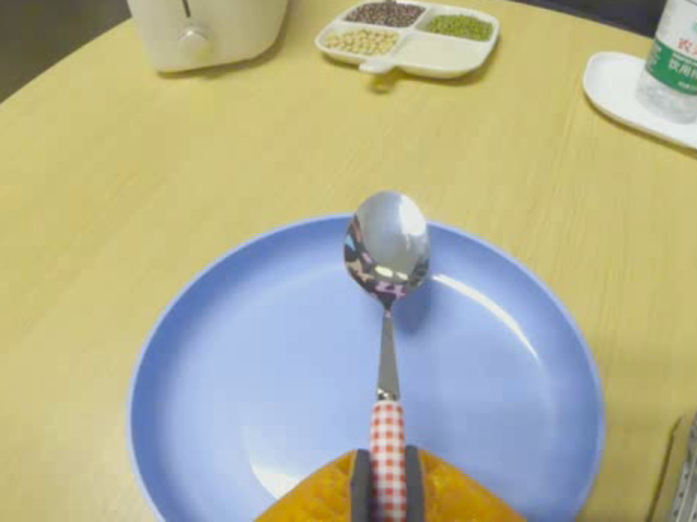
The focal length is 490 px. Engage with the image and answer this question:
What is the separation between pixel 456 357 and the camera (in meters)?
0.229

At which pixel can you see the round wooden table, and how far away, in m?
(20, 245), 0.313 m

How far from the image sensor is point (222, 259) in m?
0.244

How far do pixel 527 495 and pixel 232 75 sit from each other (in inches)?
16.99

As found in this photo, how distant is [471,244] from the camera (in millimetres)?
247

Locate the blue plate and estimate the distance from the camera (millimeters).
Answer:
(262, 381), 229 millimeters

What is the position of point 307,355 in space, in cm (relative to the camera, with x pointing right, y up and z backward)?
(-2.0, -5.3, -23.5)

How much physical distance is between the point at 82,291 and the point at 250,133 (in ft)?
0.592

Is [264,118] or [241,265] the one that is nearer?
[241,265]

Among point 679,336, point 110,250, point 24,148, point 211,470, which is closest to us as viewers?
point 211,470

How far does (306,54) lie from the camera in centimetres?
43.0

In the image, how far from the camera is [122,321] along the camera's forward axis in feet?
0.878

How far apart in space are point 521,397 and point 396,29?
38.9 cm

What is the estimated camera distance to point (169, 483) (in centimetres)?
18.8

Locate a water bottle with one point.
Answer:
(696, 21)

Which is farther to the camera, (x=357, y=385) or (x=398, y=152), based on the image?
(x=398, y=152)

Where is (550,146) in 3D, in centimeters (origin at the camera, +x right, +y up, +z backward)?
(14.5, 9.6, -32.8)

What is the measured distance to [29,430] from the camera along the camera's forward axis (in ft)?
0.748

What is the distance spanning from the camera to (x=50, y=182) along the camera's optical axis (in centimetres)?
35.0

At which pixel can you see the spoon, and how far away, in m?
(389,289), 0.221 m

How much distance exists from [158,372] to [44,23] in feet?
2.672
